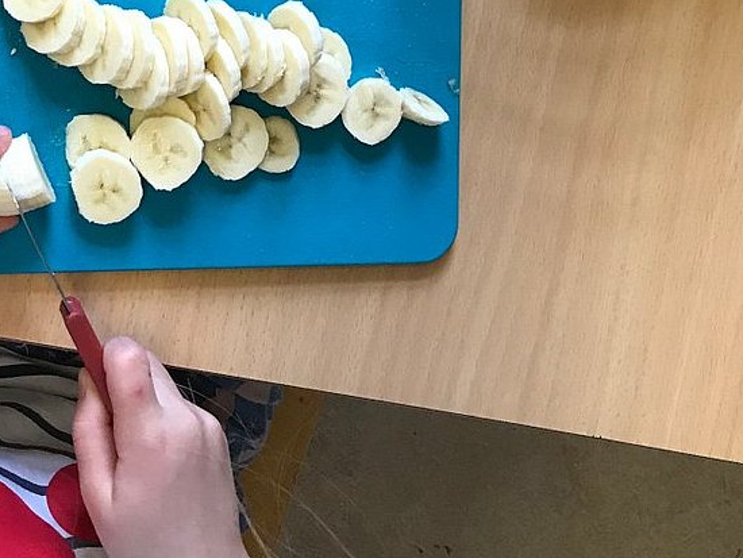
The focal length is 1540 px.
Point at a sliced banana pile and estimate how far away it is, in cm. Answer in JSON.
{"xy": [193, 85], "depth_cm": 64.4}
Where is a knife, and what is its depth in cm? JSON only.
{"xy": [68, 308], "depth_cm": 63.1}
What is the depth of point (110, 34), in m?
0.634
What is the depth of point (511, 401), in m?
0.663
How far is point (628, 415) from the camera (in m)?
0.667
